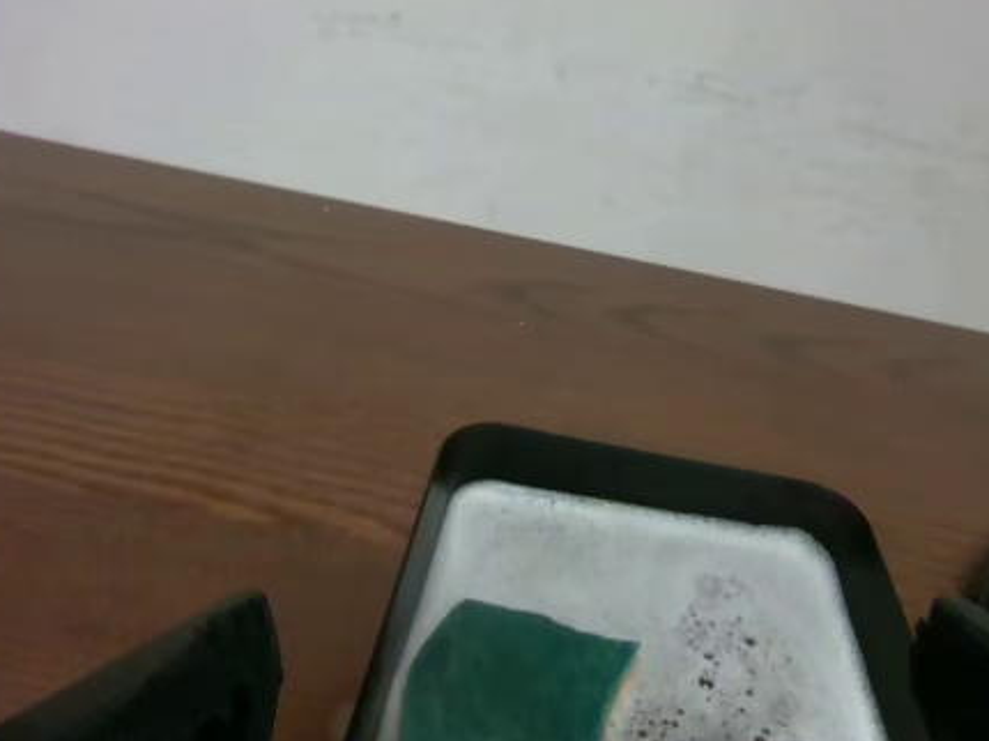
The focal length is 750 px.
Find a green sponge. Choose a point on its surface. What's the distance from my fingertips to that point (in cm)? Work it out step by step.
Where the fingertips would meet: pixel (593, 634), depth ≈ 9.5 cm
Green sponge: pixel (514, 682), depth ≈ 23.1 cm
Ahead = object depth - fingertip depth = 23.1 - 9.5 = 13.6 cm
Right of the fingertips ≈ -2.6 cm
Down from the fingertips ≈ 6.3 cm
Straight-line distance = √(ahead² + right² + down²) = √(13.6² + (-2.6)² + 6.3²) = 15.2 cm
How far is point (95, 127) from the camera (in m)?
0.55
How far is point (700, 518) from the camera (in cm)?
33.9
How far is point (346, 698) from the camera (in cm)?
24.6
